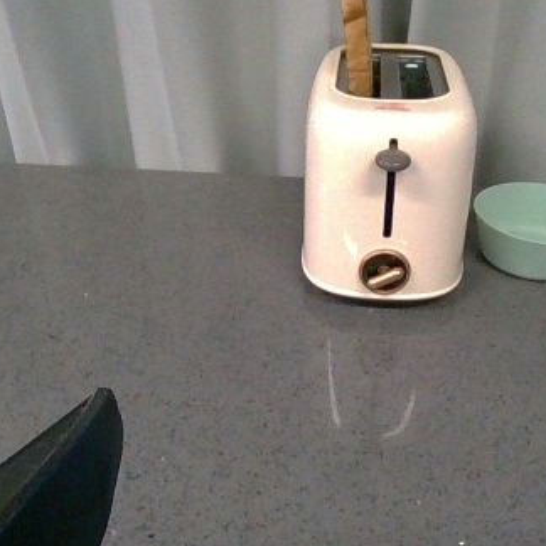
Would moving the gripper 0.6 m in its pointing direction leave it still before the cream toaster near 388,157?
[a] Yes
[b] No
[b] No
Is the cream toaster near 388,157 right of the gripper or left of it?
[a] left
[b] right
[b] right
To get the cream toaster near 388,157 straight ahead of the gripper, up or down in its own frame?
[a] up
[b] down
[b] down
